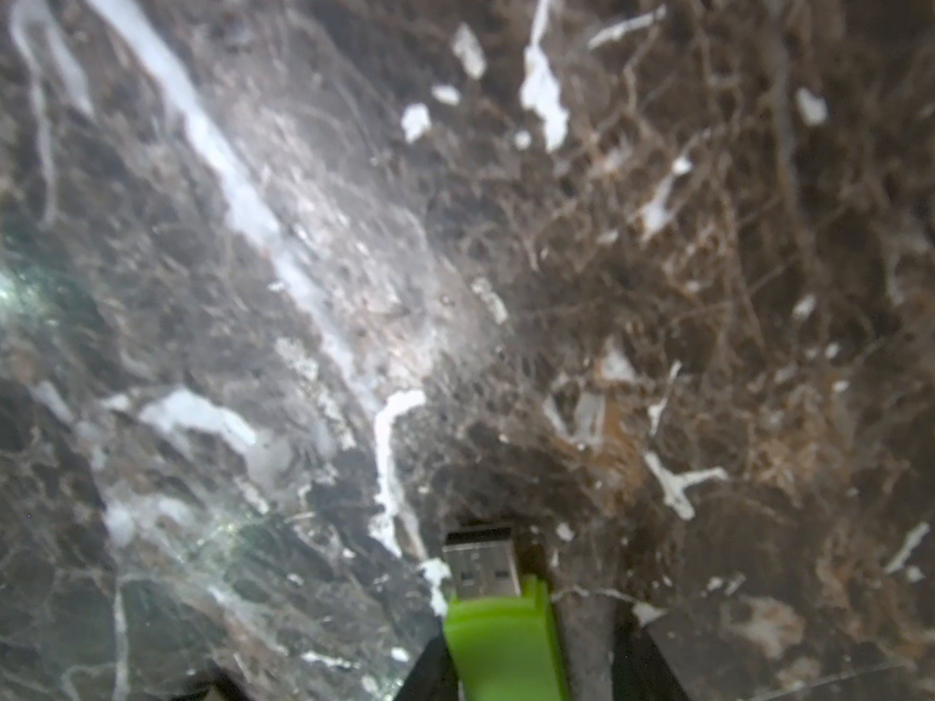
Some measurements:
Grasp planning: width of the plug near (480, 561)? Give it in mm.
around 12 millimetres
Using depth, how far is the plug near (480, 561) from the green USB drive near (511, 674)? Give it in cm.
around 2.2 centimetres
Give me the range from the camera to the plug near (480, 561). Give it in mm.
around 81 millimetres
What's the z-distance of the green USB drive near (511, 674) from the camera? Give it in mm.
around 86 millimetres
